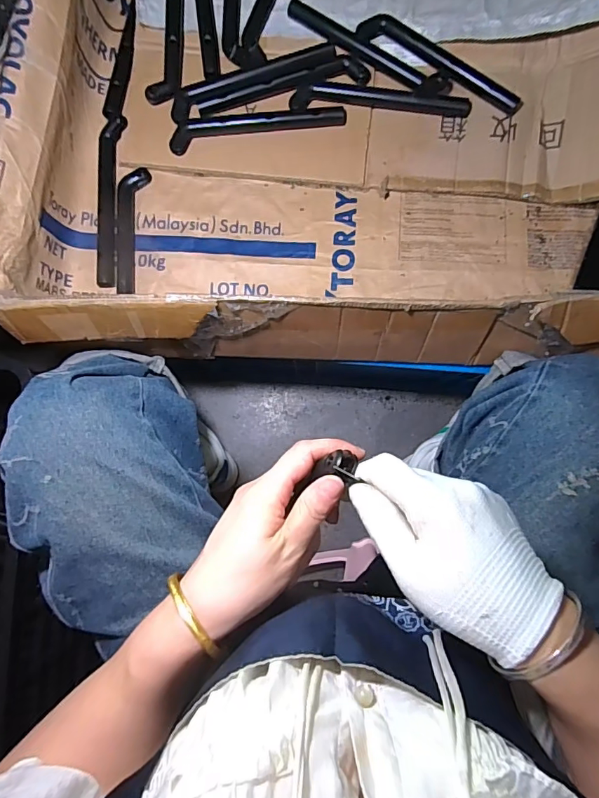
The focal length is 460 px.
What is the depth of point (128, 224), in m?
0.650
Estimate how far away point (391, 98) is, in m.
0.641
